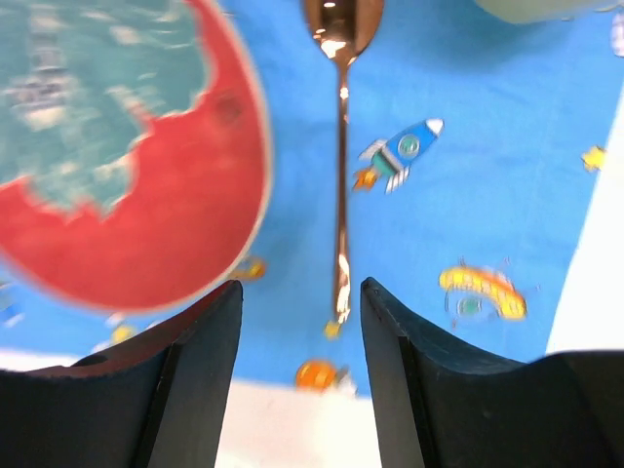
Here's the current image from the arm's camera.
The photo places the spot at (364, 302) at a depth of 13 cm.
distance from the spot at (422, 311) to the spot at (273, 334) is roughly 10 cm
The depth at the spot at (58, 352) is 30 cm.
From the lens, the spot at (178, 408) is about 8 cm away.
Looking at the spot at (422, 311) and the spot at (565, 102), the one further back is the spot at (422, 311).
The 3D distance between the spot at (58, 352) and the spot at (565, 102) comes to 38 cm.
The spot at (18, 139) has a depth from the camera of 23 cm.
